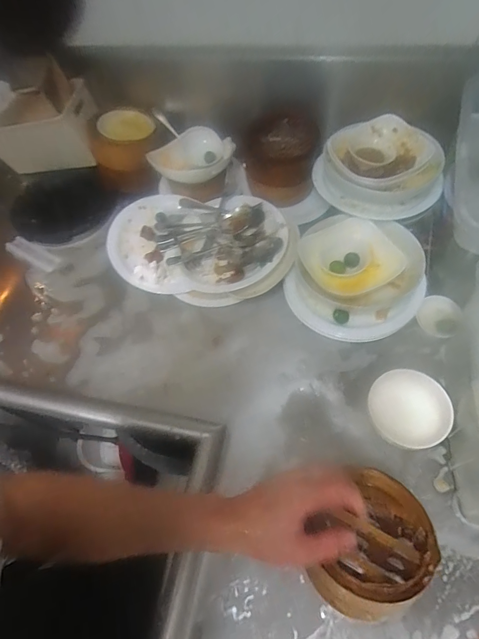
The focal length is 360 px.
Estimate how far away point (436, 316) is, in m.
0.589
